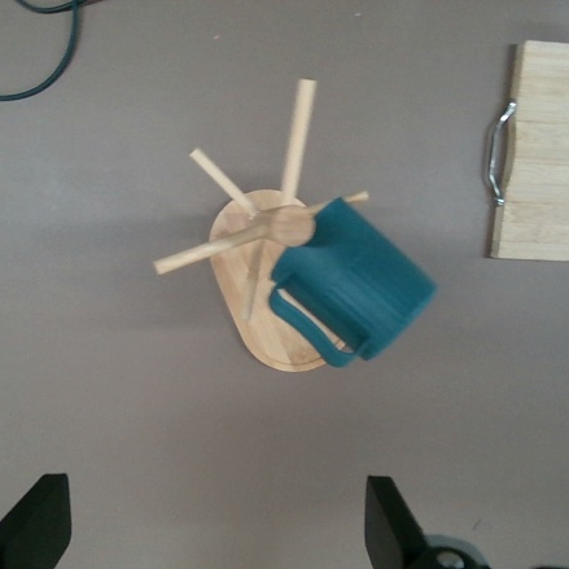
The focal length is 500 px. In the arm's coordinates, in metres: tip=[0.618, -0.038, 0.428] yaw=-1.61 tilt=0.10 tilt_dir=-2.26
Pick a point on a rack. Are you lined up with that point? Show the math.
Rack: at (243, 306)
Going straight down, the gripper lands at: (212, 316)
Gap right in the picture ≈ 0.036 m
Gap up in the picture ≈ 0.012 m
Picture right, in the arm's axes = (cos(yaw), sin(yaw)) = (cos(-1.61), sin(-1.61)) = (-0.039, -0.999)
Picture up, in the arm's axes = (-sin(yaw), cos(yaw)) = (0.999, -0.039)
Move = gap right × picture right + gap up × picture up = 0.036 × (-0.039, -0.999) + 0.012 × (0.999, -0.039) = (0.011, -0.036) m
New position = tip + move = (0.618, -0.038) + (0.011, -0.036) = (0.629, -0.074) m
Distance to move = √(0.011² + (-0.036)²) = 0.038 m
Lined up (within 0.02 m)? 0.038 ≥ 0.02, so no
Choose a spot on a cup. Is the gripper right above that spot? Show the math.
Cup: at (355, 279)
Going straight down, the gripper lands at: (212, 316)
Gap right in the picture ≈ 0.095 m
Gap up in the picture ≈ 0.061 m
Picture right, in the arm's axes = (cos(yaw), sin(yaw)) = (cos(-1.61), sin(-1.61)) = (-0.039, -0.999)
Picture up, in the arm's axes = (-sin(yaw), cos(yaw)) = (0.999, -0.039)
Move = gap right × picture right + gap up × picture up = 0.095 × (-0.039, -0.999) + 0.061 × (0.999, -0.039) = (0.057, -0.097) m
New position = tip + move = (0.618, -0.038) + (0.057, -0.097) = (0.675, -0.135) m
Distance to move = √(0.057² + (-0.097)²) = 0.113 m
Lined up (within 0.02 m)? 0.113 ≥ 0.02, so no
